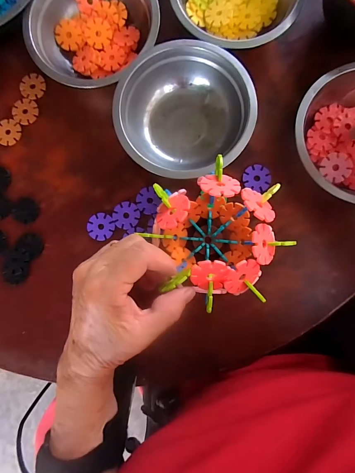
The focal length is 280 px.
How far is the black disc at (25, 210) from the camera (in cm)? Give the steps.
Opposite edges: (11, 211), (40, 211)
Real span ≈ 3.4 cm
Span in the image = 40 - 11 = 29 px
Depth = focal length * real span / span in the image = 280 * 3.4 / 29 = 32.8 cm
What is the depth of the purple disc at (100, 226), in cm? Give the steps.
Opposite edges: (101, 212), (101, 241)
Real span ≈ 3.4 cm
Span in the image = 241 - 212 = 29 px
Depth = focal length * real span / span in the image = 280 * 3.4 / 29 = 32.8 cm
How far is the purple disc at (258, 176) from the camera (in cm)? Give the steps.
Opposite edges: (241, 179), (271, 179)
Real span ≈ 3.4 cm
Span in the image = 271 - 241 = 30 px
Depth = focal length * real span / span in the image = 280 * 3.4 / 30 = 31.7 cm
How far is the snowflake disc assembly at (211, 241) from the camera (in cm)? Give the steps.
Opposite edges: (137, 233), (274, 234)
Real span ≈ 12.7 cm
Span in the image = sqrt((274 - 137)^2 + (234 - 233)^2) = 137 px
Depth = focal length * real span / span in the image = 280 * 12.7 / 137 = 26.0 cm
